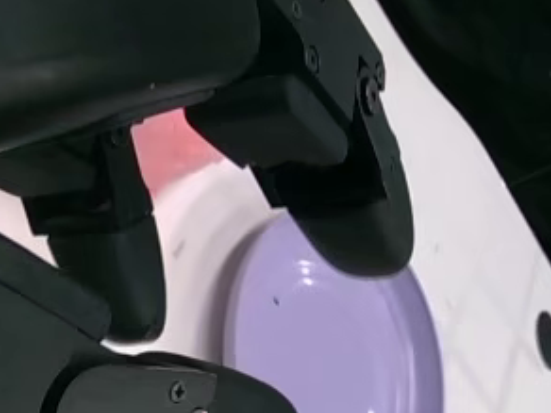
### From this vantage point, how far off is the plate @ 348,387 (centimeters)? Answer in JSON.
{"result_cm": 45.8}

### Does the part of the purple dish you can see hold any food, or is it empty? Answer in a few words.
It looks empty

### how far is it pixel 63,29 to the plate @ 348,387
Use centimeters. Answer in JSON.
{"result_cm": 41.6}

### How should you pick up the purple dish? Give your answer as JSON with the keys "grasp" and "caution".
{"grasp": "pinch the rim between your fingers", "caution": "grip gently and keep it level while lifting"}

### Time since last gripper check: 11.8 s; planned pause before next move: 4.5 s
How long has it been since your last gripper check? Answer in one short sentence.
It has been 11.8 s since my last gripper check.

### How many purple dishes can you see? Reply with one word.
One

